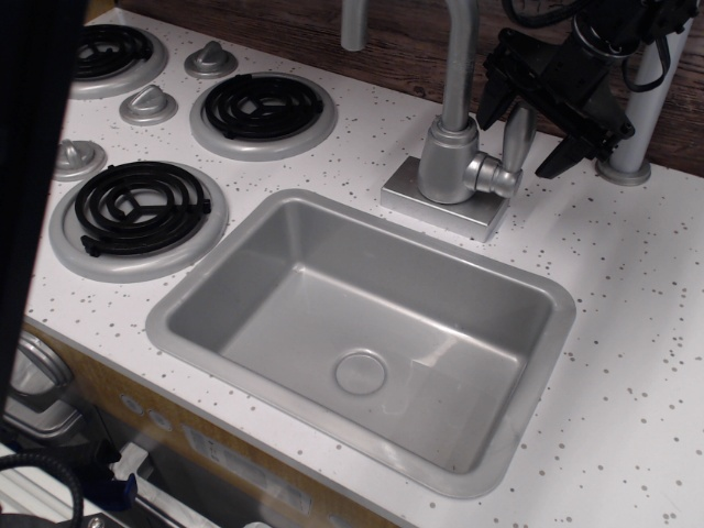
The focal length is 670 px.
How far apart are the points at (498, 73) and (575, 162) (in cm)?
7.6
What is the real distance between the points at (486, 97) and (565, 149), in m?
0.062
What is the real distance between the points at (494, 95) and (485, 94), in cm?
0.7
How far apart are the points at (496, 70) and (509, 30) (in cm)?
2.6
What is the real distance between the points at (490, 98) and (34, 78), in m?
0.356
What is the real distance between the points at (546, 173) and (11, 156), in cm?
38.0
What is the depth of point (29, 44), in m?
0.126
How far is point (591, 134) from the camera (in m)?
0.418
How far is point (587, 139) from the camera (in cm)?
41.7
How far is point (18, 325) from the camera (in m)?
0.158
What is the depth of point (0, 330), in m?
0.155
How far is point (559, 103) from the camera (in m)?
0.428
